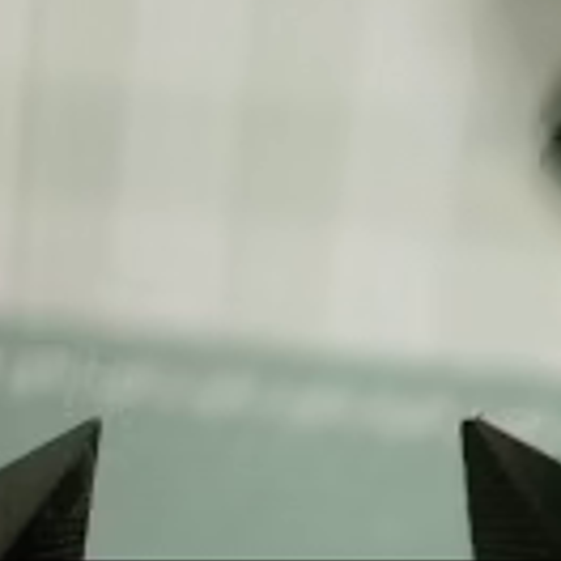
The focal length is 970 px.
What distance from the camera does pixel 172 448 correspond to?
1.191ft

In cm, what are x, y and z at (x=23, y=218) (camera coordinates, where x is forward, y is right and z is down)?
(36.0, -9.5, -2.3)

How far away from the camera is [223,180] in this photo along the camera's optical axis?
0.352 meters

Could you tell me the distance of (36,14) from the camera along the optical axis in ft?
1.145

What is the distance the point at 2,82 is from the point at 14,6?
0.028 m

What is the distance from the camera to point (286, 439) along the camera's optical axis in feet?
1.180

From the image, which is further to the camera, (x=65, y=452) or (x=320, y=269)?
(x=320, y=269)

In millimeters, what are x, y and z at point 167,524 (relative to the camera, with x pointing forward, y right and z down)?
(364, -42, 91)

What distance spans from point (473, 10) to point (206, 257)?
0.128 meters

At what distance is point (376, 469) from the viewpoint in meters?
0.358

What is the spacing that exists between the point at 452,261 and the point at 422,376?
0.141ft

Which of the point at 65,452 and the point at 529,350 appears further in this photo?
the point at 529,350

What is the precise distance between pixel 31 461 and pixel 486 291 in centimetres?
21.6

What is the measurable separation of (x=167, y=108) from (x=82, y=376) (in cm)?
10.4

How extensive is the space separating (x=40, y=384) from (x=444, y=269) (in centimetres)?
15.5

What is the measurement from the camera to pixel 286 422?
1.179 feet

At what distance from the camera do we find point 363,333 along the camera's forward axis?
0.354 metres

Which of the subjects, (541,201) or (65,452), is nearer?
(65,452)

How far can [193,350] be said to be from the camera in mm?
360

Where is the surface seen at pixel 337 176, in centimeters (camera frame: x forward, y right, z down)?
(34.8, 2.1, -3.7)

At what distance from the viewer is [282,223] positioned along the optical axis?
1.156 feet
